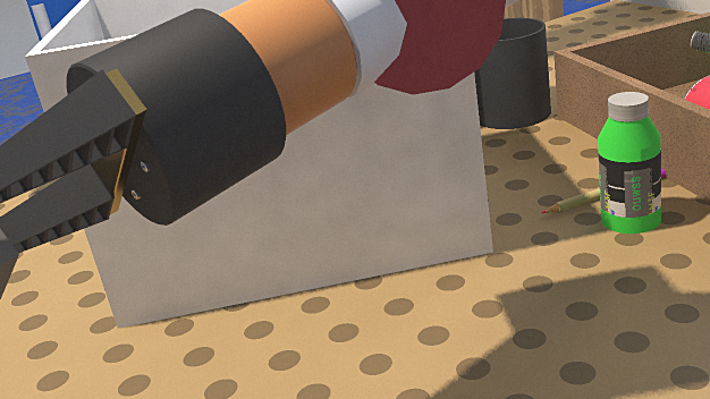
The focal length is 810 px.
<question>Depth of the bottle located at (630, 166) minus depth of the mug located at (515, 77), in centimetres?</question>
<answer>I'd say -23.0 cm.</answer>
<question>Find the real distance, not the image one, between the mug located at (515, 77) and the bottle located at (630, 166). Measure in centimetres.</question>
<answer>Straight line: 25.5 cm.</answer>
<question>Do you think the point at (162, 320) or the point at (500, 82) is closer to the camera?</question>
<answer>The nearer one is the point at (162, 320).</answer>
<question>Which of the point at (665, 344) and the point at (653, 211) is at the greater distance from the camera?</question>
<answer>The point at (653, 211) is the more distant one.</answer>
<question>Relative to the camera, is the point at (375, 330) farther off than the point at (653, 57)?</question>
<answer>no</answer>
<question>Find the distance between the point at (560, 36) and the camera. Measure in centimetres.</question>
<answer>Its depth is about 114.2 cm.</answer>
